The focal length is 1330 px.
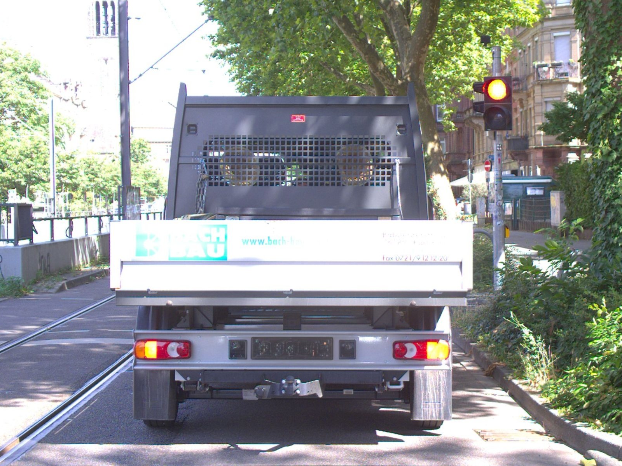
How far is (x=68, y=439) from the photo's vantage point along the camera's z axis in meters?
8.49

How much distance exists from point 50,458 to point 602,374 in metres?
3.62

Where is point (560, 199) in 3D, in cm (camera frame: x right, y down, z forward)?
(1009, -133, 5377)

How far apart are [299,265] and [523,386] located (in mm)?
3368

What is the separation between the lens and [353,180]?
32.9 ft

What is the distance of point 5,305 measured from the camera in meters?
19.5

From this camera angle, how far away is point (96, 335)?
1512 cm

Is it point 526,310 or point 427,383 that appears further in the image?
point 526,310

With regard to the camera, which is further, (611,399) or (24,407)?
(24,407)

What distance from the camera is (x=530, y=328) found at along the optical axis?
481 inches

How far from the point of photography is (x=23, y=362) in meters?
12.7

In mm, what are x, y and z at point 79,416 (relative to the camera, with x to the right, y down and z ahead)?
(-1651, 1303, 9499)

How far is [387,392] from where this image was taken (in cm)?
897

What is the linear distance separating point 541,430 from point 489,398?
1.35m

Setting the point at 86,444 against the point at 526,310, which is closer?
the point at 86,444

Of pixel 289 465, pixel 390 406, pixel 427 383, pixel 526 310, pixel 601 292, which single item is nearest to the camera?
pixel 289 465

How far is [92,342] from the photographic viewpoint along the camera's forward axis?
14295 mm

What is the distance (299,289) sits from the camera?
7.60 m

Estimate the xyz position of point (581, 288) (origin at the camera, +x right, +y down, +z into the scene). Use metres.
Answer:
(2.42, 0.49, 11.90)

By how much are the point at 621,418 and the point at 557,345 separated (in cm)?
310

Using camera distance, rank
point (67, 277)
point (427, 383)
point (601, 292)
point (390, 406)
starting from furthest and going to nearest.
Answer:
point (67, 277) → point (601, 292) → point (390, 406) → point (427, 383)

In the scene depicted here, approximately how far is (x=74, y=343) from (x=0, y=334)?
158 cm

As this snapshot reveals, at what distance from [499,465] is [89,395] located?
390cm
